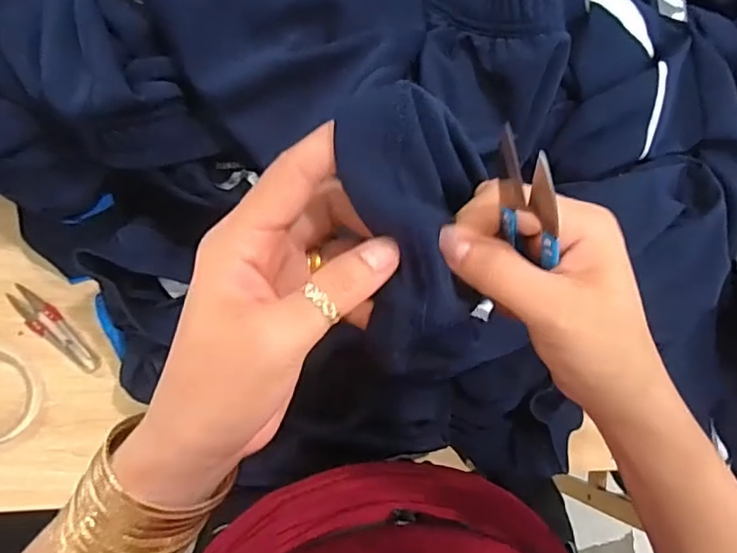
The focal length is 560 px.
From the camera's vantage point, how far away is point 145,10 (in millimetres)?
381

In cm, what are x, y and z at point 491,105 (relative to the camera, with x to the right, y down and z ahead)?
(8.7, -12.0, 38.0)

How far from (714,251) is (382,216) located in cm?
36.0

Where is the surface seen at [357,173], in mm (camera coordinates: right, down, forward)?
(-3, -37, 201)

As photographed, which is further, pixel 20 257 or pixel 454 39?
pixel 20 257

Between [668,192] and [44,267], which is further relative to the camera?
[44,267]

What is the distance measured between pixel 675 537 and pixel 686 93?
36.1 cm

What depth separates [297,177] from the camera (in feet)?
0.660

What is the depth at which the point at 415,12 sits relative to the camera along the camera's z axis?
373mm

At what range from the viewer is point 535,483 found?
0.515m

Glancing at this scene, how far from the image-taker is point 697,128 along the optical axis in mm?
435

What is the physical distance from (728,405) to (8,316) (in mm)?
700

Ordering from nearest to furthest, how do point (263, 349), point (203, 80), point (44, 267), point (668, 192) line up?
point (263, 349)
point (203, 80)
point (668, 192)
point (44, 267)

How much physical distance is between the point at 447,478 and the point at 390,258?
0.902 ft

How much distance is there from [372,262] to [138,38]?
274mm

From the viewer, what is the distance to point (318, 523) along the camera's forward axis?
0.390 meters

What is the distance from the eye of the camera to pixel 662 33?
443 millimetres

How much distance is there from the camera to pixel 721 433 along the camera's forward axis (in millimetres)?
522

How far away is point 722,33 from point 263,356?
19.16 inches

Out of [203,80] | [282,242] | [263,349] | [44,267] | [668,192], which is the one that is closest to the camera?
[263,349]

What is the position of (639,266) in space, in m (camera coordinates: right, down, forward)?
(0.215, -0.008, 0.415)

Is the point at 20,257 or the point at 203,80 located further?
the point at 20,257

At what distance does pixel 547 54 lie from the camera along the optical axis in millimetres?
355
